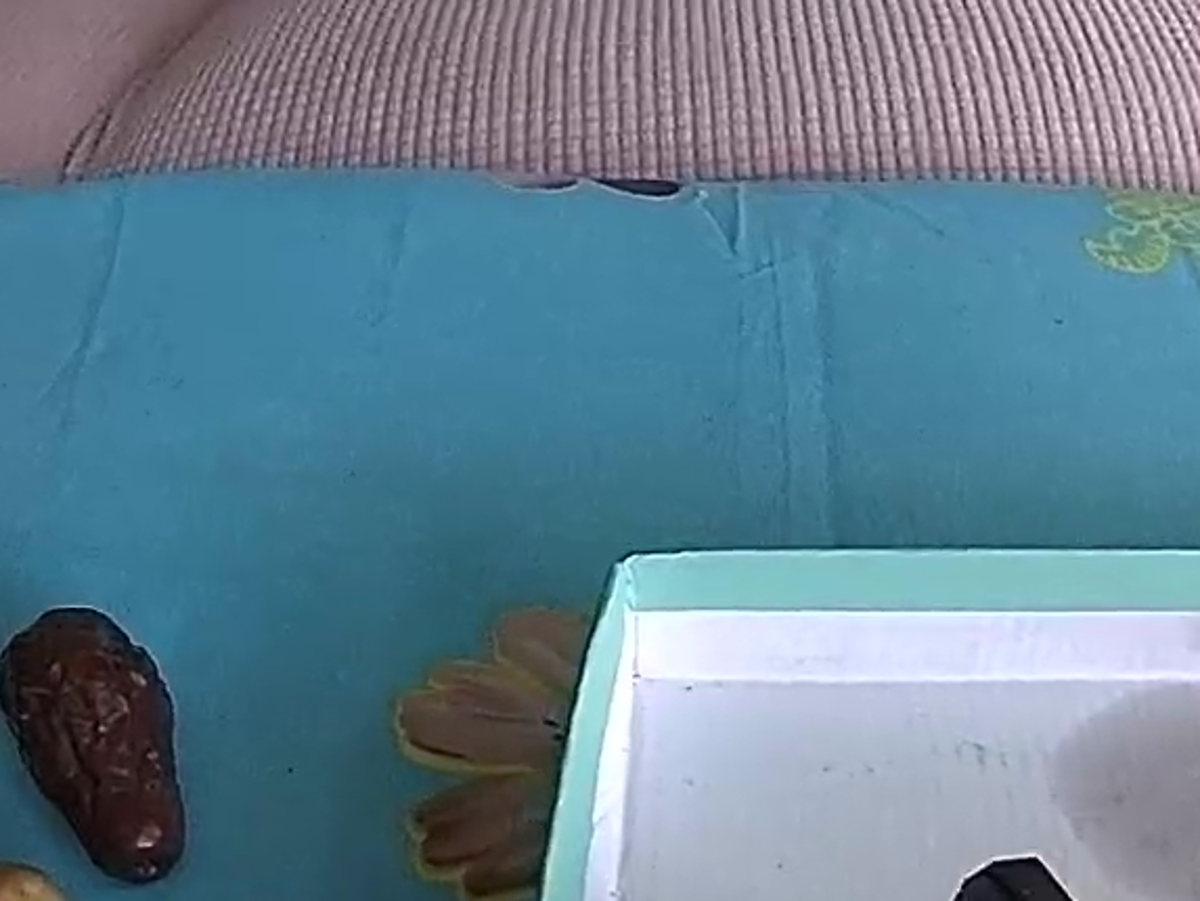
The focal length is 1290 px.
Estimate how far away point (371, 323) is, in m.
0.340
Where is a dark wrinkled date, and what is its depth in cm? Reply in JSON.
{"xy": [89, 711], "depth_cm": 22.7}
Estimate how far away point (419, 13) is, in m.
0.503
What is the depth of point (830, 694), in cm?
22.8
